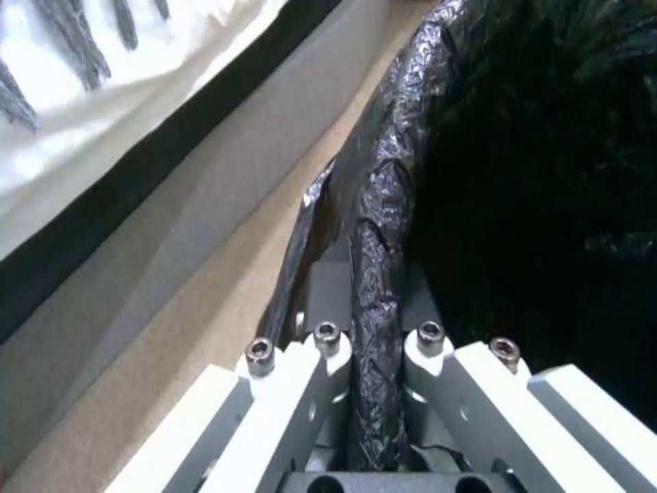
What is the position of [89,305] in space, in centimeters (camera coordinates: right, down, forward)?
(-36.9, 6.4, 51.0)

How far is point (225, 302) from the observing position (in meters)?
0.603

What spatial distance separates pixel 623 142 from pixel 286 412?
183 millimetres

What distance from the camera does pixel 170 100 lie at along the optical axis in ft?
1.454

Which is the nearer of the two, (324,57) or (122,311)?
(122,311)

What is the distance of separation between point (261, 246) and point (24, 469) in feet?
1.431

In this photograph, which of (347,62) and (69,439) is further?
(347,62)

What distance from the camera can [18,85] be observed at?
297 mm

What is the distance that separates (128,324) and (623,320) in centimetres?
63.5

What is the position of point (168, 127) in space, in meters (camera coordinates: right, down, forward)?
(-0.232, -0.132, 0.481)

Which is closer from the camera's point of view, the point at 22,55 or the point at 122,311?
the point at 22,55

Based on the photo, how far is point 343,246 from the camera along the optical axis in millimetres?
116

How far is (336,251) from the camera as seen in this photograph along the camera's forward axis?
0.385 ft

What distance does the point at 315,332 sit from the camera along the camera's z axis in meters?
0.093

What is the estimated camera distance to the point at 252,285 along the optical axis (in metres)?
0.617

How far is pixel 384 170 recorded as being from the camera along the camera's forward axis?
10.2cm

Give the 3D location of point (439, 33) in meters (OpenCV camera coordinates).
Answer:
(0.038, -0.056, 0.115)

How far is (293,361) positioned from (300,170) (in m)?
0.746

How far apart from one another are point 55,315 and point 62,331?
2.3cm

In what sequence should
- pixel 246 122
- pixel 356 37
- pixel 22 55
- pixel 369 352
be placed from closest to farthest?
pixel 369 352
pixel 22 55
pixel 246 122
pixel 356 37

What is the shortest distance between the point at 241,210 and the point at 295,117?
211 millimetres

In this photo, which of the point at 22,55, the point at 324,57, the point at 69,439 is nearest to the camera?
the point at 22,55

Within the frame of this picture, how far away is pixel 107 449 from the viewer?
477 millimetres
